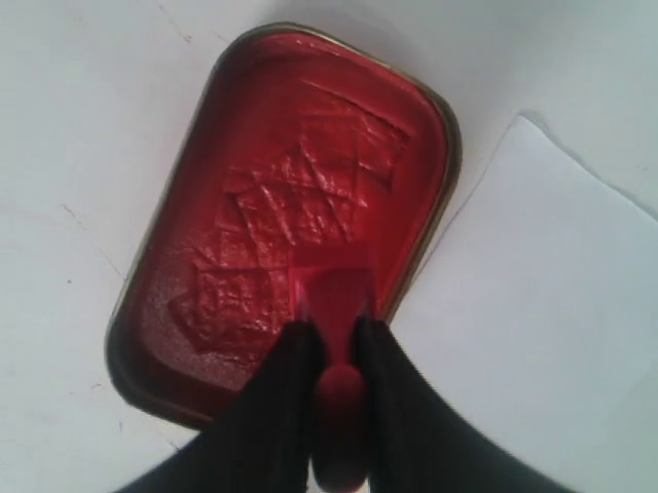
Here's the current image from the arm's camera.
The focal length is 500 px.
Prompt: Depth-wise, which is further back, the point at (124, 135) or the point at (572, 368)?
Response: The point at (572, 368), by depth.

Prompt: Is the point at (297, 211) less than 0.07 m away from where the picture was taken?
Response: No

Prompt: Compute the depth of the point at (371, 379) in camera coordinates.
Response: It's roughly 0.092 m from the lens.

Prompt: Of the two, the point at (321, 414) and the point at (246, 151), which is closest to the camera?
Response: The point at (321, 414).

Prompt: Please report the distance between the lens and the point at (457, 391).
Response: 0.202 m from the camera.

Prompt: Find the distance between the point at (321, 414) and the point at (371, 379).
Response: 0.014 m or so.

